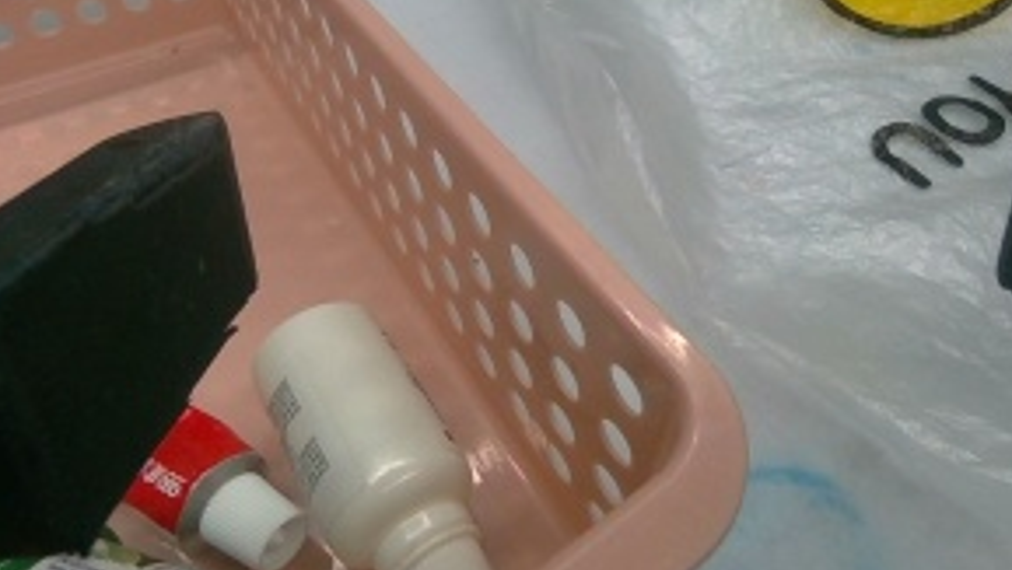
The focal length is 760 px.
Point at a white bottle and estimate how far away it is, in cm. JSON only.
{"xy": [372, 456], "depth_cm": 14.6}
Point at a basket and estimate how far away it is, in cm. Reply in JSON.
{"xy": [152, 5], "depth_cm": 28.0}
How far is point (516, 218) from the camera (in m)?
0.129
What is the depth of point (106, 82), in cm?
27.3
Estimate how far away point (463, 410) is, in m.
0.186
